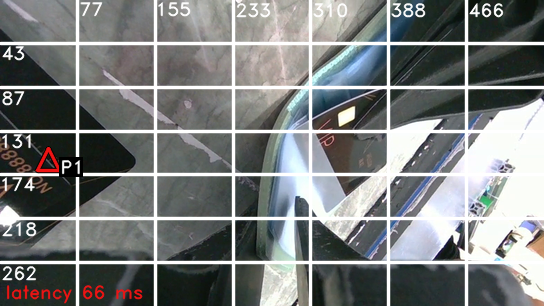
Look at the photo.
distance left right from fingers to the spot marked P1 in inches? 2.1 to the left
